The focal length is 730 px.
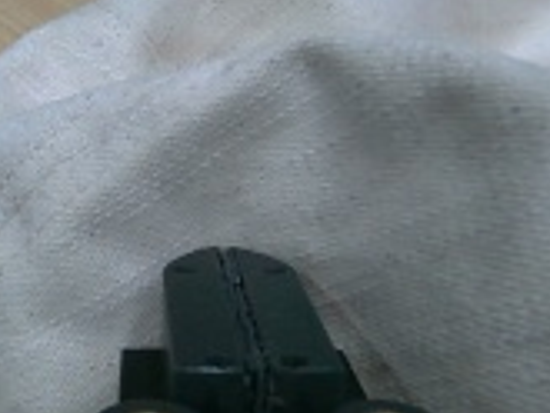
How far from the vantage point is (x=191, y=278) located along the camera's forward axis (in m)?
0.10

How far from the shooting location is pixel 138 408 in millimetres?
72

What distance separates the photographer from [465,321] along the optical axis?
10.3 centimetres

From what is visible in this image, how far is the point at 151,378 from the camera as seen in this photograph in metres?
0.09

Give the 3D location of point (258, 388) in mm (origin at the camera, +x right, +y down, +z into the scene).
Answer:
(-2, 20, 81)

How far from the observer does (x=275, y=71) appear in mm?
107

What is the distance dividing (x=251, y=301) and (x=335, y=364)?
0.66 inches

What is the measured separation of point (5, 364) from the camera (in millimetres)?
125

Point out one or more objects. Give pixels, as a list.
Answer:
- cloth (461, 198)

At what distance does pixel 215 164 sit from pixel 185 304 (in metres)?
0.03

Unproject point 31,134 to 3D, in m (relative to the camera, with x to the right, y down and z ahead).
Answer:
(-0.040, -0.012, 0.115)

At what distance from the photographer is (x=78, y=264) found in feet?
0.38

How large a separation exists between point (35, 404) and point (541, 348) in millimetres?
83

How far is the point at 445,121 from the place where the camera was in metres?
0.10

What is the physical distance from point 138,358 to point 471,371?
4.6 cm
